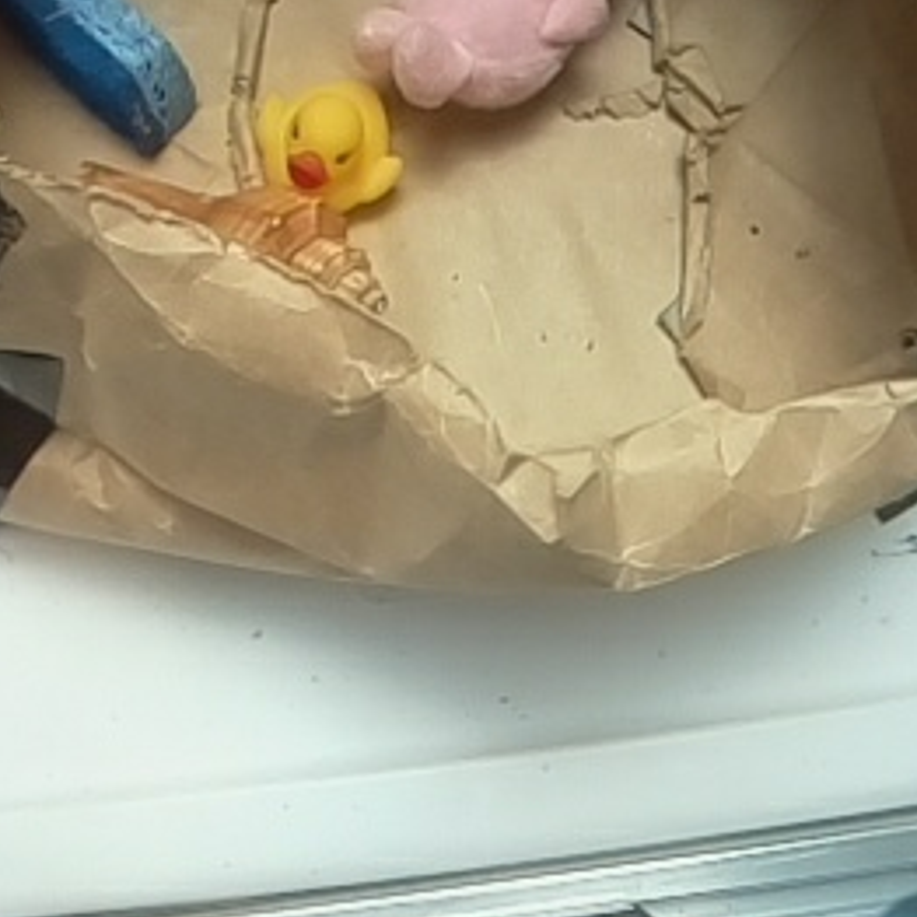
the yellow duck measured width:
3 centimeters
